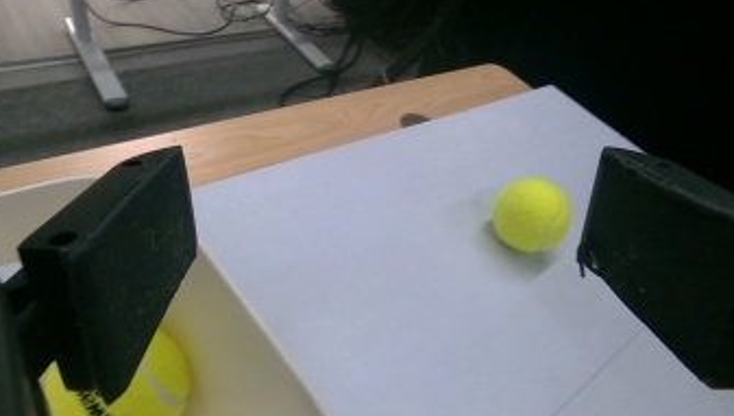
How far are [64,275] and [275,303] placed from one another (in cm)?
27.9

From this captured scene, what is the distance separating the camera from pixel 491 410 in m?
0.32

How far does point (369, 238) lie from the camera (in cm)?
40.3

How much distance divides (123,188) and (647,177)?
0.296ft

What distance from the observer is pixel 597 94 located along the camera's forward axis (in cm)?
134.2

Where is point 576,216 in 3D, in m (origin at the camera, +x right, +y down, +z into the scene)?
(0.219, 0.009, 0.497)

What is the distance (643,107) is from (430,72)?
719 millimetres

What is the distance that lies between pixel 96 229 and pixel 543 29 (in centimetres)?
160.4

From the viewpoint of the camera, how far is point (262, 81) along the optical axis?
1.76 meters

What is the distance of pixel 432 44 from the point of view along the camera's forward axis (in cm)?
165.8

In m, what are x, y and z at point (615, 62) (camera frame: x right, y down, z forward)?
(0.666, -0.392, 1.279)

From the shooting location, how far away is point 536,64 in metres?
1.51

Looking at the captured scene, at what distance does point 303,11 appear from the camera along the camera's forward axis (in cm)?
224.6

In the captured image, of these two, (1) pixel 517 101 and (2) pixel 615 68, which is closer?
(1) pixel 517 101

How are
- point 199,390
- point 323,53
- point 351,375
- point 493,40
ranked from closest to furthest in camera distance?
1. point 199,390
2. point 351,375
3. point 493,40
4. point 323,53

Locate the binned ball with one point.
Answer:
[120,404]

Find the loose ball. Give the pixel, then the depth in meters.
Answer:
[532, 214], 0.395 meters

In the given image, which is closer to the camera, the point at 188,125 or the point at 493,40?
the point at 188,125

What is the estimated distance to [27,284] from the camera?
0.213 ft
